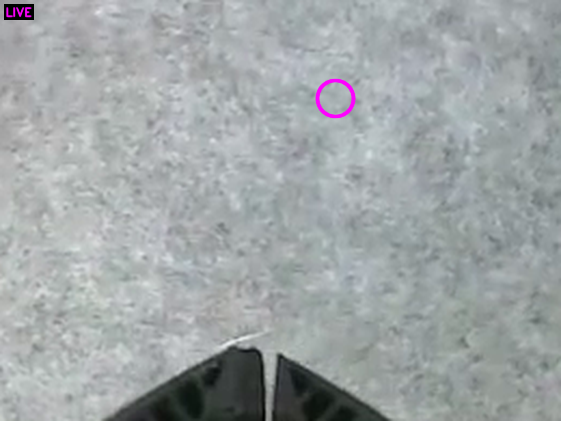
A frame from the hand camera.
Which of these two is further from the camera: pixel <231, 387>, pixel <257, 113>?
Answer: pixel <257, 113>
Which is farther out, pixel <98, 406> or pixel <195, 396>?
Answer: pixel <98, 406>
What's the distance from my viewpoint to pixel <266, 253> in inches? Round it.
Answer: 10
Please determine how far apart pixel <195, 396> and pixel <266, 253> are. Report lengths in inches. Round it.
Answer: 5
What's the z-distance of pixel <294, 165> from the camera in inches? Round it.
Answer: 10
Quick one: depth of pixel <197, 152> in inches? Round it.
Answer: 10
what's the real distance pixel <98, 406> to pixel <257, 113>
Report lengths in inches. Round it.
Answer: 3
